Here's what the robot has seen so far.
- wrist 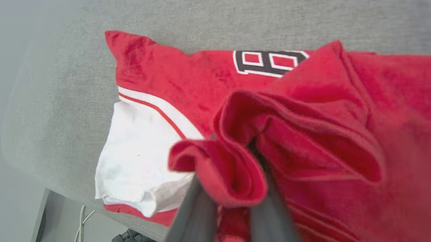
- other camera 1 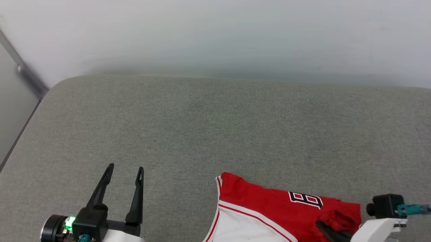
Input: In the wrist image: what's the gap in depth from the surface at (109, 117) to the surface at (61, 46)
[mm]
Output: ~137 millimeters
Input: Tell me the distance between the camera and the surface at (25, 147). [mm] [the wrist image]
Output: ~428 millimeters
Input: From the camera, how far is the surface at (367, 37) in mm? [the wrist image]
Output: ~148 millimeters
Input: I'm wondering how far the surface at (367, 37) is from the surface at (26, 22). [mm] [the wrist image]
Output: ~1084 millimeters
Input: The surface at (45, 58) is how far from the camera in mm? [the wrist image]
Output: ~467 millimeters
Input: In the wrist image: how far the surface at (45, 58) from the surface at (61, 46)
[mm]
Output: ~68 millimeters
